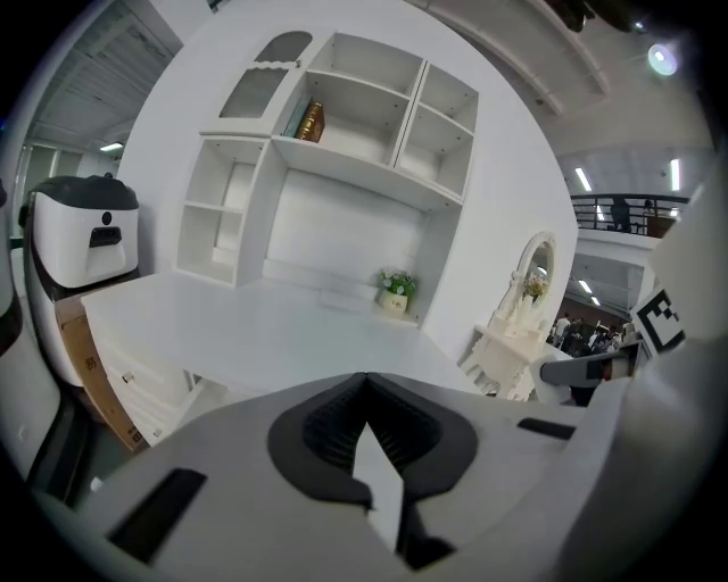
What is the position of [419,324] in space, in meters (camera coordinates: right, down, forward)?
(0.221, 0.136, 0.668)

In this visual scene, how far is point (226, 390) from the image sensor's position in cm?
27.3

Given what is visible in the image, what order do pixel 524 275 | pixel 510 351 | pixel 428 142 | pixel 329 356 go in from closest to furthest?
1. pixel 329 356
2. pixel 428 142
3. pixel 510 351
4. pixel 524 275

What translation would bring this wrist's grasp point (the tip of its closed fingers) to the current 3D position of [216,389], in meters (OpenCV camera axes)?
(-0.288, 0.135, 0.130)

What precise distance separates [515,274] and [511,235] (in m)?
0.27

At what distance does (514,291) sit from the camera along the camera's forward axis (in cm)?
97.2

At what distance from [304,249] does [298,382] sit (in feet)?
2.00

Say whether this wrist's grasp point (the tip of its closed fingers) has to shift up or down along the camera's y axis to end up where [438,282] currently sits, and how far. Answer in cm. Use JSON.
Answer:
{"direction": "up", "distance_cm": 8.5}

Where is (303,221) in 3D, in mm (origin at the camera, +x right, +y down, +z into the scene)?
(-266, -305, 697)

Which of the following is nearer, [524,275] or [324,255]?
[324,255]

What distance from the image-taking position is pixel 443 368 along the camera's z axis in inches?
16.09

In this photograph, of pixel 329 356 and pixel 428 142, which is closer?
pixel 329 356

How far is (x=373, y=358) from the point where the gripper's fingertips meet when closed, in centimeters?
28.9

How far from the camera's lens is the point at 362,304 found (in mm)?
722

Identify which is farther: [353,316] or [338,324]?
[353,316]

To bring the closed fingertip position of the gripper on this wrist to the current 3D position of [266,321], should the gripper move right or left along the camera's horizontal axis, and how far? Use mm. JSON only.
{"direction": "left", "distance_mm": 247}

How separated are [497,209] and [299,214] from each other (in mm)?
1089

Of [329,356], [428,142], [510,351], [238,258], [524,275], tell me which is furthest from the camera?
[524,275]

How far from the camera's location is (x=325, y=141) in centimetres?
60.5

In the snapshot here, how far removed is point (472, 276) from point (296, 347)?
38.73 inches

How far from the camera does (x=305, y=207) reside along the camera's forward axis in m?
0.68

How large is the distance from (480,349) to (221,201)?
1.63m

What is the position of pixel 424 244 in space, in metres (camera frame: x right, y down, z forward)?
(0.282, -0.214, 0.763)

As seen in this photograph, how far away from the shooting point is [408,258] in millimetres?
816

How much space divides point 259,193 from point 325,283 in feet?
1.47

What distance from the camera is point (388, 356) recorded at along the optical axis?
40.6 cm

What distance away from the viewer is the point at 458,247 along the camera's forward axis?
2.755ft
